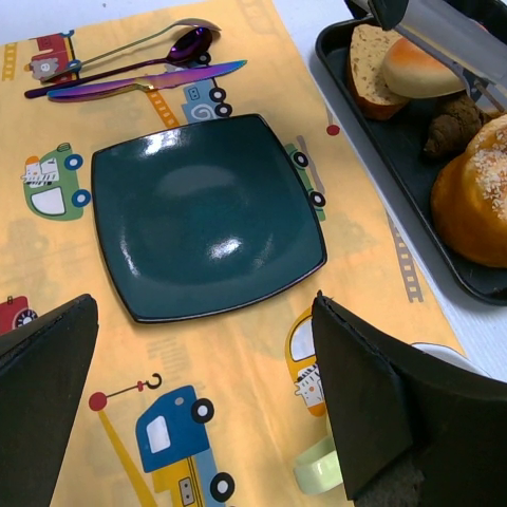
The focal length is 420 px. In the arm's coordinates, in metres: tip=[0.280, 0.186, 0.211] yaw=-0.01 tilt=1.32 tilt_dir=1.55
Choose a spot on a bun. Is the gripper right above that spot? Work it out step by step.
Bun: pixel (413, 74)
Spot straight below the gripper: (202, 383)
Gap right in the image ≈ 0.185 m
Gap up in the image ≈ 0.266 m
Image right, in the arm's axes = (cos(yaw), sin(yaw)) = (cos(-0.01), sin(-0.01)) = (1.000, -0.010)
Image up, in the arm's axes = (-sin(yaw), cos(yaw)) = (0.010, 1.000)
Move = gap right × image right + gap up × image up = 0.185 × (1.000, -0.010) + 0.266 × (0.010, 1.000) = (0.188, 0.264) m
Goal = tip + move = (0.280, 0.186) + (0.188, 0.264) = (0.468, 0.450) m
Length of the move = √(0.188² + 0.264²) = 0.324 m
Lined up (within 0.02 m)? 0.324 ≥ 0.02, so no
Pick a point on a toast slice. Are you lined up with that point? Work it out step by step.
Toast slice: pixel (377, 102)
Spot straight below the gripper: (202, 383)
Gap right in the image ≈ 0.167 m
Gap up in the image ≈ 0.269 m
Image right, in the arm's axes = (cos(yaw), sin(yaw)) = (cos(-0.01), sin(-0.01)) = (1.000, -0.010)
Image up, in the arm's axes = (-sin(yaw), cos(yaw)) = (0.010, 1.000)
Move = gap right × image right + gap up × image up = 0.167 × (1.000, -0.010) + 0.269 × (0.010, 1.000) = (0.170, 0.267) m
Goal = tip + move = (0.280, 0.186) + (0.170, 0.267) = (0.450, 0.453) m
Length of the move = √(0.170² + 0.267²) = 0.317 m
Lined up (within 0.02 m)? 0.317 ≥ 0.02, so no
